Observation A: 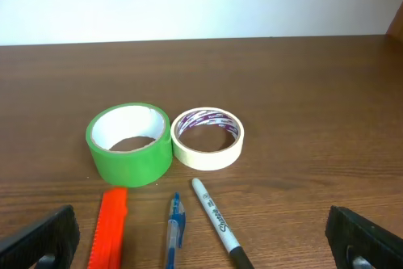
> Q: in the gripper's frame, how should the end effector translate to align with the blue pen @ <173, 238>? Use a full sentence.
Centering the claw on the blue pen @ <173, 238> means moving it 2.9 centimetres to the left and 12.1 centimetres down.
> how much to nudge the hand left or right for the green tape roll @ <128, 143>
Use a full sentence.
To be in line with the green tape roll @ <128, 143>, the fingertips should slide 9.8 centimetres to the left.
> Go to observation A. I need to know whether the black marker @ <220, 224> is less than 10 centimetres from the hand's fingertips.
nope
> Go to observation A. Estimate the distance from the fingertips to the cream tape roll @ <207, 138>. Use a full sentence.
From the fingertips, the distance to the cream tape roll @ <207, 138> comes to 25.2 centimetres.
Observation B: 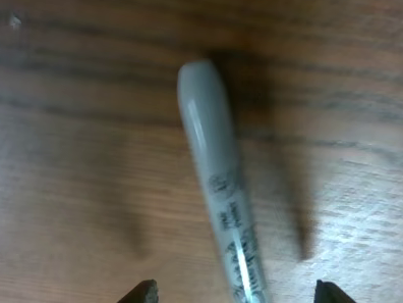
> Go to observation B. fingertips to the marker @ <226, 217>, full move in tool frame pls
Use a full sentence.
I can touch the marker @ <226, 217> with my fingertips by moving 0.3 centimetres to the left, 2.5 centimetres up and 0.2 centimetres forward.
